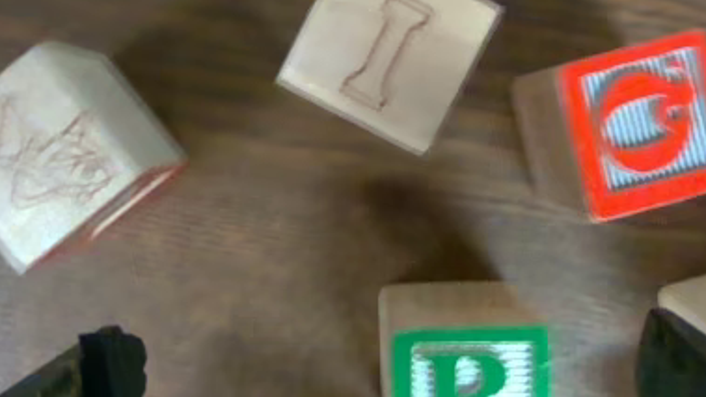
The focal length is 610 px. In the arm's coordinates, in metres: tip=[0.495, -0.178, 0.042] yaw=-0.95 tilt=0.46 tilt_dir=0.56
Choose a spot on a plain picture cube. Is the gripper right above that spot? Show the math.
Plain picture cube: at (49, 153)
Spot straight below the gripper: (358, 286)
Offset right in the image ≈ -0.059 m
Offset up in the image ≈ 0.031 m
Image right, in the arm's axes = (cos(yaw), sin(yaw)) = (cos(-0.95), sin(-0.95)) = (0.582, -0.813)
Image up, in the arm's axes = (-sin(yaw), cos(yaw)) = (0.813, 0.582)
Move = offset right * image right + offset up * image up = -0.059 * (0.582, -0.813) + 0.031 * (0.813, 0.582) = (-0.009, 0.066) m
Target = tip + move = (0.495, -0.178) + (-0.009, 0.066) = (0.486, -0.112) m
Distance to move = sqrt((-0.009)^2 + 0.066^2) = 0.067 m
Lined up (within 0.02 m)? 0.067 >= 0.02, so no
